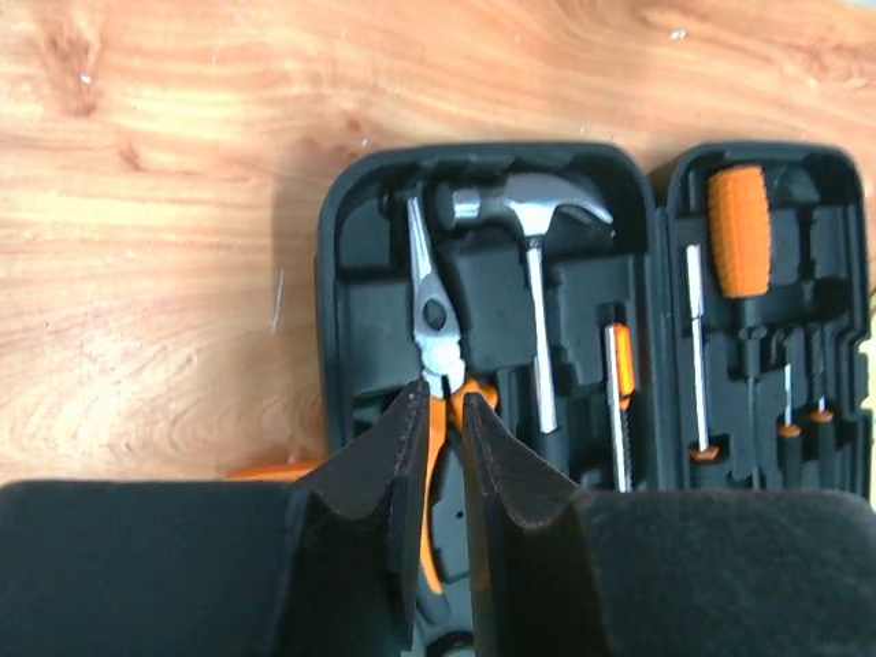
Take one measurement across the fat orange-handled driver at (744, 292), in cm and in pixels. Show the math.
Actual span ≈ 16.1 cm
Edge pixels: (735, 168), (759, 480)
Apparent span = sqrt((759 - 735)^2 + (480 - 168)^2) = 313 px
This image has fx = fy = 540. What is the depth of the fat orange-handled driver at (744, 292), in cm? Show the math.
Distance from the camera = focal length * actual span / apparent span = 540 * 16.1 / 313 = 27.8 cm
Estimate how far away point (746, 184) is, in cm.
25.4
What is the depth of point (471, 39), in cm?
22.3
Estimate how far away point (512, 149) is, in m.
0.20
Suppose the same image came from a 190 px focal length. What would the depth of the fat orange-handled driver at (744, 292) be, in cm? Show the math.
Distance from the camera = focal length * actual span / apparent span = 190 * 16.1 / 313 = 9.8 cm
